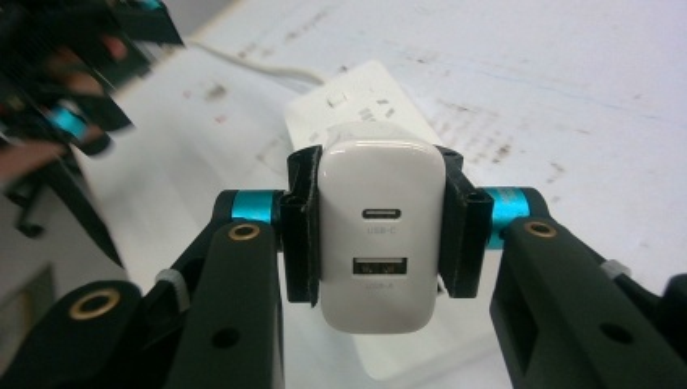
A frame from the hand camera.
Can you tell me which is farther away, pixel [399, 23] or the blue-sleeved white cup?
I can't find the blue-sleeved white cup in this picture.
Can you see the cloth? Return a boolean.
false
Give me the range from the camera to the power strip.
26 cm.
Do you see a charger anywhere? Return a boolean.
true
